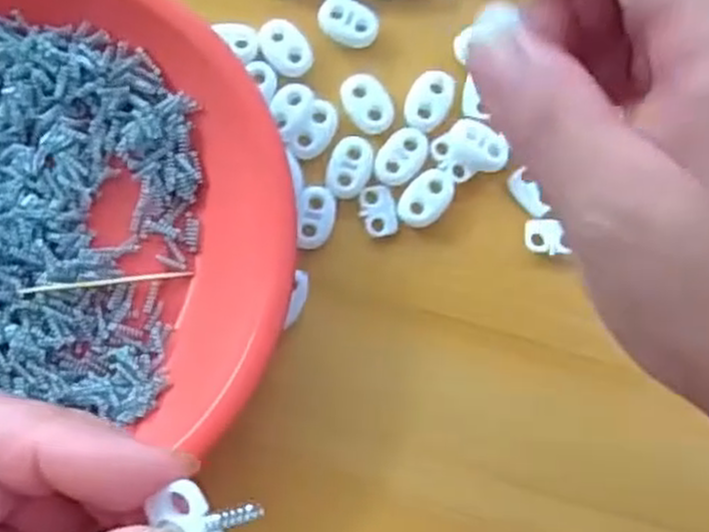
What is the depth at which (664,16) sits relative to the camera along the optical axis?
0.560 ft

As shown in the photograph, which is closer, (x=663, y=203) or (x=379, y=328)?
(x=663, y=203)

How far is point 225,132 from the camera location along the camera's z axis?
26.6cm

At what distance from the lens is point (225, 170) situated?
0.880 feet

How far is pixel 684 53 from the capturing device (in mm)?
168

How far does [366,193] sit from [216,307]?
0.068 meters

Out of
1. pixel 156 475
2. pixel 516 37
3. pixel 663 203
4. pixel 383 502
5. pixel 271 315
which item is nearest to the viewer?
pixel 156 475

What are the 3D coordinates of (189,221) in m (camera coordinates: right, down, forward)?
(-0.060, -0.016, 0.276)

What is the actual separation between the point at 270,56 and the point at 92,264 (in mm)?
99

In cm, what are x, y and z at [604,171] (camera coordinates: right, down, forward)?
(5.2, -2.0, 17.2)

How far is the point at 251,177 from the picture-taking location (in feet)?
0.856

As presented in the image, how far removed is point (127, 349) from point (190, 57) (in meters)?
0.103

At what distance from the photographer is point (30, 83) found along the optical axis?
0.265 m

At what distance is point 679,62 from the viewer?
0.169 metres

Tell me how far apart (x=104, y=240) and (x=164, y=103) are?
0.053 metres

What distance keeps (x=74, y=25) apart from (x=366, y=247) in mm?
130

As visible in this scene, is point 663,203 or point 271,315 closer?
point 663,203

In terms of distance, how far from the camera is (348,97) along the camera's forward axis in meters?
0.287

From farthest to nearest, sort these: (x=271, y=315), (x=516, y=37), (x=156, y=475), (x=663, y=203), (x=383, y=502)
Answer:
(x=383, y=502)
(x=271, y=315)
(x=516, y=37)
(x=663, y=203)
(x=156, y=475)

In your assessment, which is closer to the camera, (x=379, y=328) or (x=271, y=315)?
(x=271, y=315)

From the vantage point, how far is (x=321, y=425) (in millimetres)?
279

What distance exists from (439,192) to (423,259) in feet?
0.081

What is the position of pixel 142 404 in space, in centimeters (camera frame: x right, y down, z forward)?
(-7.3, 4.7, 25.7)
